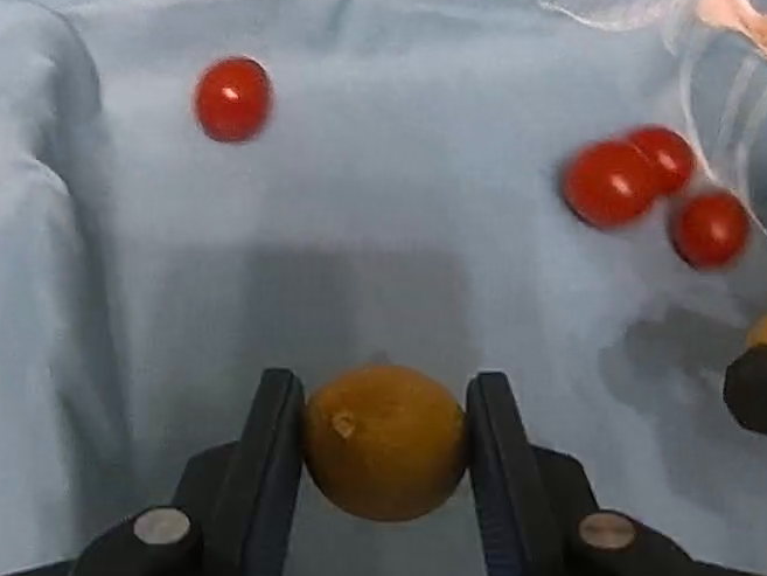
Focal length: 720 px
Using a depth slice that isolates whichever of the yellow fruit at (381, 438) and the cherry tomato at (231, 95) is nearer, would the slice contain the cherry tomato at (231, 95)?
no

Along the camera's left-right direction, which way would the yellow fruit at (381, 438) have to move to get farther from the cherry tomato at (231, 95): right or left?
right

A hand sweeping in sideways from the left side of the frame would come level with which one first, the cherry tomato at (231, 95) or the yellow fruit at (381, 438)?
the cherry tomato

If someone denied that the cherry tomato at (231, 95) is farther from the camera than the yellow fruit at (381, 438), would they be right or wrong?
wrong

